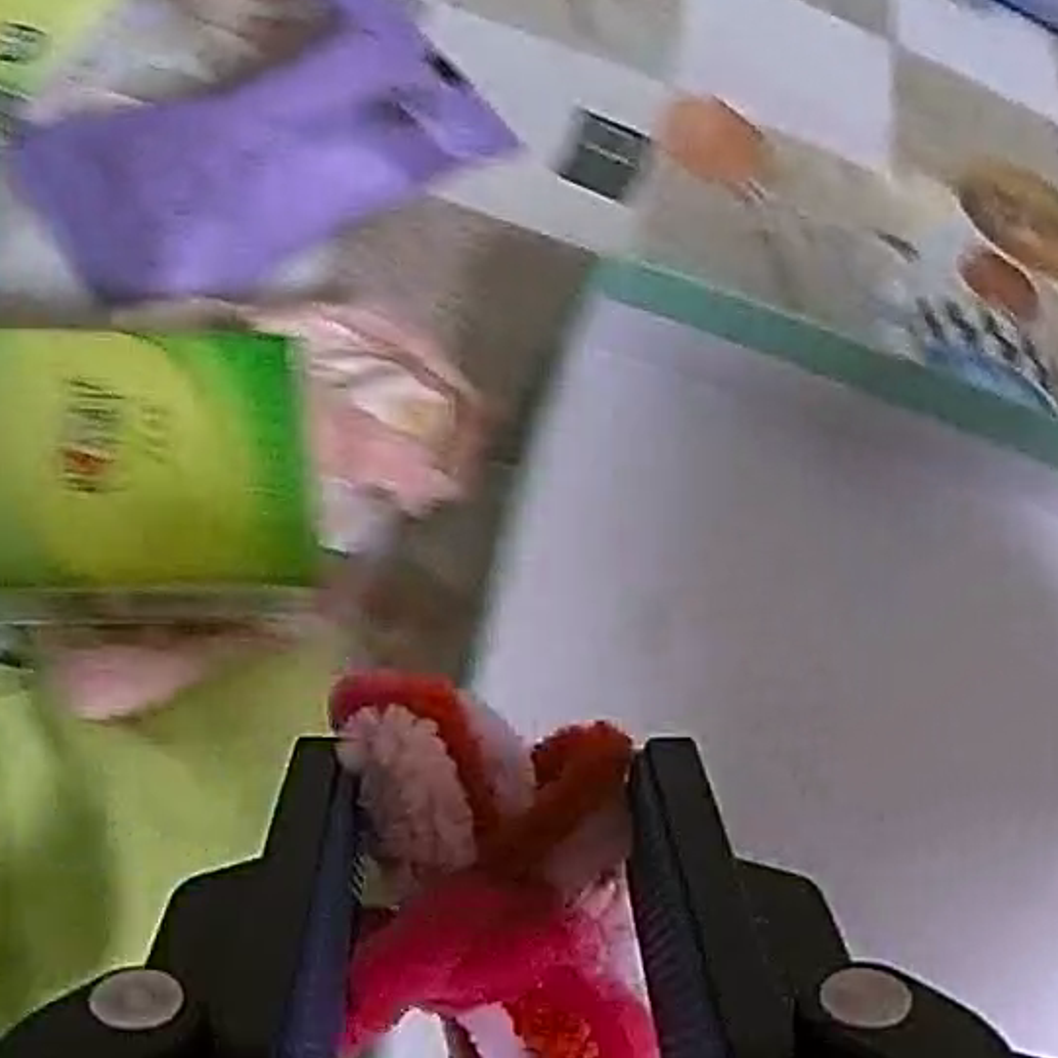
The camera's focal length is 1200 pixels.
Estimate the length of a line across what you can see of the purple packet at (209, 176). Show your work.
Physical size: about 9.4 cm
Edges: (64, 246), (447, 63)
Size in pixels = sqrt((447 - 64)^2 + (246 - 63)^2) = 424 px
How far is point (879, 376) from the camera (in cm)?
25.4
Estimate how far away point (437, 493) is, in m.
0.23
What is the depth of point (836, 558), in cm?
25.6
